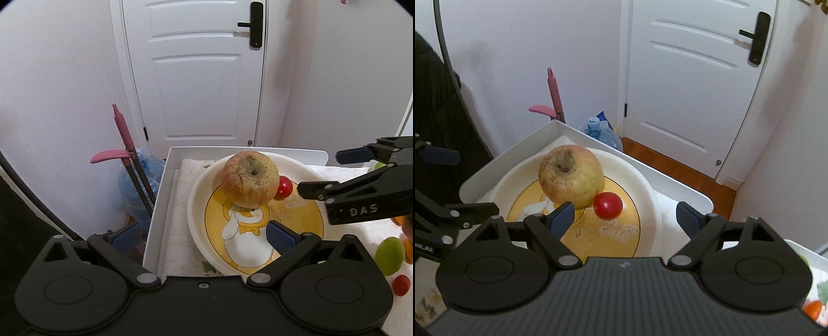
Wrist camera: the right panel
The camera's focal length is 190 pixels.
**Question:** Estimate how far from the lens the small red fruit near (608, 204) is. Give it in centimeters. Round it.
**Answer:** Approx. 21 centimeters.

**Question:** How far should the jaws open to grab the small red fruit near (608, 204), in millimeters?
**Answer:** Approx. 34 millimeters.

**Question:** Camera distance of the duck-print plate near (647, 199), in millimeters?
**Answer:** Approx. 215 millimeters.

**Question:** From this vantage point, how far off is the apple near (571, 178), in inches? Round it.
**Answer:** Approx. 7 inches.

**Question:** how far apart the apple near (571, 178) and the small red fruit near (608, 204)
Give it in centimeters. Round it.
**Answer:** Approx. 5 centimeters.

